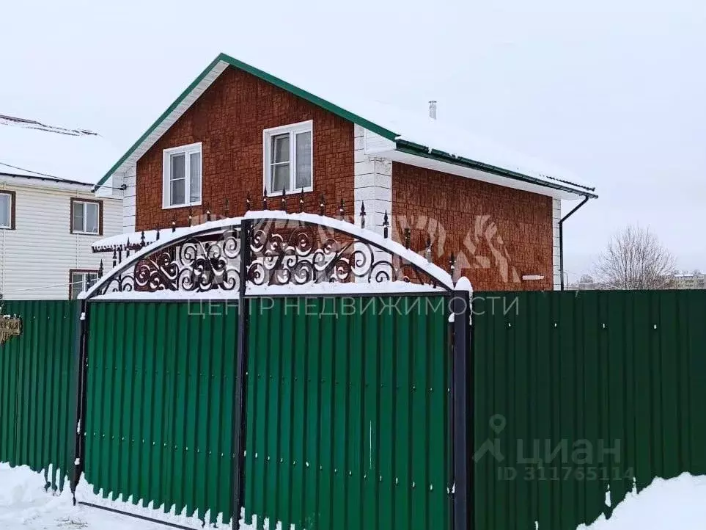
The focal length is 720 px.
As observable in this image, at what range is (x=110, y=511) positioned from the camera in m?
6.61

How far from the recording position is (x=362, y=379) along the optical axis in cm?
516

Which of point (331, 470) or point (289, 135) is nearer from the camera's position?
point (331, 470)

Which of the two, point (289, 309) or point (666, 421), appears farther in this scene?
point (289, 309)

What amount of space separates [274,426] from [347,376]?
2.68ft

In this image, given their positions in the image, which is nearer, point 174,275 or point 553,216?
point 174,275

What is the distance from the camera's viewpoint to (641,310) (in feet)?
14.9

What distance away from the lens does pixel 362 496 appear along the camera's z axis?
508cm

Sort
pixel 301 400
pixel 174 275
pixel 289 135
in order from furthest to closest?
pixel 289 135, pixel 174 275, pixel 301 400

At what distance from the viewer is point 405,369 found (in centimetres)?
492

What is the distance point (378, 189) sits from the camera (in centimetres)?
1076

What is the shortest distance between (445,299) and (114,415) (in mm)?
3728

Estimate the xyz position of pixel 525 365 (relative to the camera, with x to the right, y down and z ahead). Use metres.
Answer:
(1.12, 0.65, 4.63)

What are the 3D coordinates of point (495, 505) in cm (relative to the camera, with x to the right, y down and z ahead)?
(92, 154, 461)

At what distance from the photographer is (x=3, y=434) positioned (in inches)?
321

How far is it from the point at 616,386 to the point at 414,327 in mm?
1348

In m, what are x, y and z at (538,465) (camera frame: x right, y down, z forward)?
(1.19, 1.28, 4.58)

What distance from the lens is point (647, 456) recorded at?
448cm

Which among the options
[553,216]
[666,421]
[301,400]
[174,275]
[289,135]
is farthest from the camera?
[553,216]

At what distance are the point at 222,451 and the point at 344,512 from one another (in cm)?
130

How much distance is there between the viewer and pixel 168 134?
13898mm

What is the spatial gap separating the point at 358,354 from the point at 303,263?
0.89 m

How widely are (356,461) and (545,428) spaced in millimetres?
1371
